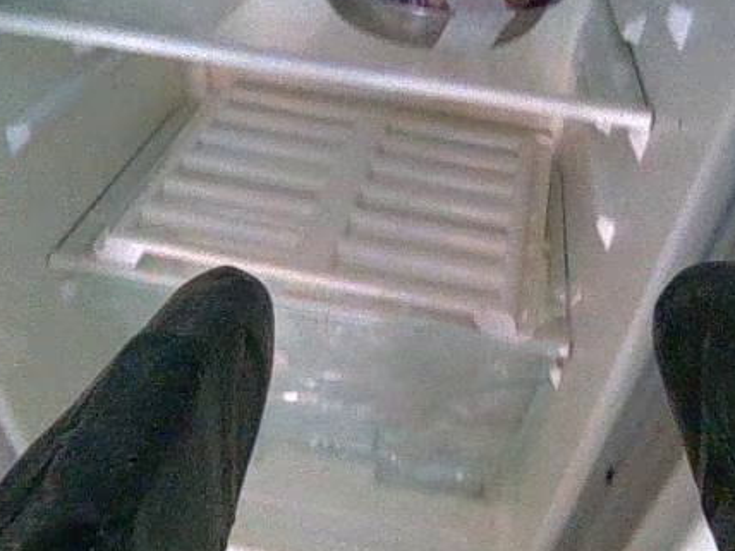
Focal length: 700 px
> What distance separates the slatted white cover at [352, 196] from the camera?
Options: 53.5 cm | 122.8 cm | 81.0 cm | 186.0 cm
53.5 cm
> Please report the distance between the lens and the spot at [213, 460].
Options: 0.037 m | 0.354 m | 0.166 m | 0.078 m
0.078 m
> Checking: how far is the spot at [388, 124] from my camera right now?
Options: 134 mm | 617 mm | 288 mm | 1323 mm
617 mm
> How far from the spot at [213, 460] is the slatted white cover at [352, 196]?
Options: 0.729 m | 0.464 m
0.464 m
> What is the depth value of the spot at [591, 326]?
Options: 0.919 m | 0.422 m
0.422 m
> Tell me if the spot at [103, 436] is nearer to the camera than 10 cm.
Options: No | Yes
Yes
